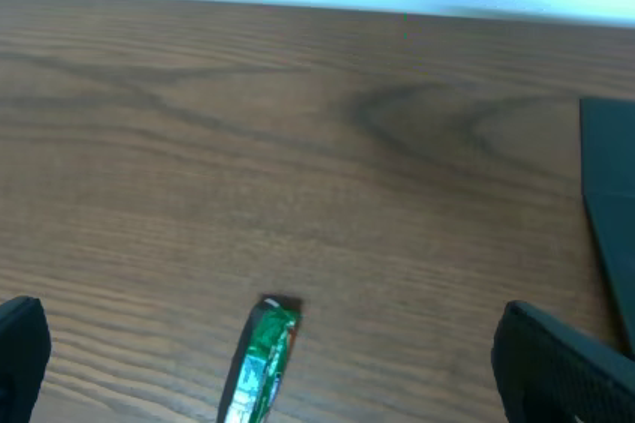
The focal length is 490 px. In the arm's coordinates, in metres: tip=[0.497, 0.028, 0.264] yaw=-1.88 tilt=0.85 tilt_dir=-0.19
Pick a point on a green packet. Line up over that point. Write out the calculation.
Green packet: pixel (260, 356)
Where the gripper would land: (312, 344)
Offset right in the picture ≈ -0.033 m
Offset up in the picture ≈ -0.008 m
Picture right, in the arm's axes = (cos(yaw), sin(yaw)) = (cos(-1.88), sin(-1.88)) = (-0.304, -0.953)
Picture up, in the arm's axes = (-sin(yaw), cos(yaw)) = (0.953, -0.304)
Move = offset right * picture right + offset up * picture up = -0.033 * (-0.304, -0.953) + (-0.008) * (0.953, -0.304) = (0.002, 0.034) m
Goal = tip + move = (0.497, 0.028) + (0.002, 0.034) = (0.499, 0.062) m
Length of the move = sqrt(0.002^2 + 0.034^2) = 0.034 m
Lined up to begin with (within 0.02 m)? 0.034 >= 0.02, so no
